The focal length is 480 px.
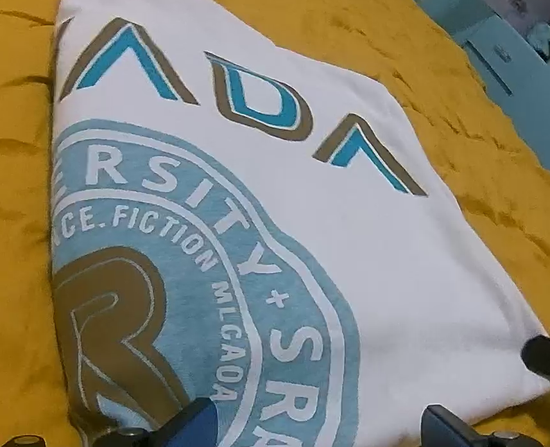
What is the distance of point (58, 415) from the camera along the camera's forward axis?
0.135m

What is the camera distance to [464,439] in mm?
98

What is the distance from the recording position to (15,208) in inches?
6.87

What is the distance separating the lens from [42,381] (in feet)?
0.457

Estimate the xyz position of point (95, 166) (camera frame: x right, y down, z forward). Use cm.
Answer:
(-6.8, -2.3, 17.4)

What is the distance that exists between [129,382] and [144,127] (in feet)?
0.349

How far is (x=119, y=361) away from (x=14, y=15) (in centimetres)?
24.8

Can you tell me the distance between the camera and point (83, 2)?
243mm

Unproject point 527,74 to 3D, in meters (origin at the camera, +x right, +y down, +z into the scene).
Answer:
(0.900, -0.585, 1.558)

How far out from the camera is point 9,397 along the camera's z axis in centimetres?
12.9

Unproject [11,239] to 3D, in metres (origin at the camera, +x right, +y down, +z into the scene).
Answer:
(-0.101, 0.002, 0.166)

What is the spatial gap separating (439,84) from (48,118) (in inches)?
22.00

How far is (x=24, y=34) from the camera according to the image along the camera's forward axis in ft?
0.818

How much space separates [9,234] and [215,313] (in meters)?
0.089

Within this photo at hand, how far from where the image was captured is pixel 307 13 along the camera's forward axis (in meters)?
0.552

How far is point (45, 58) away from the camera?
24.3 centimetres
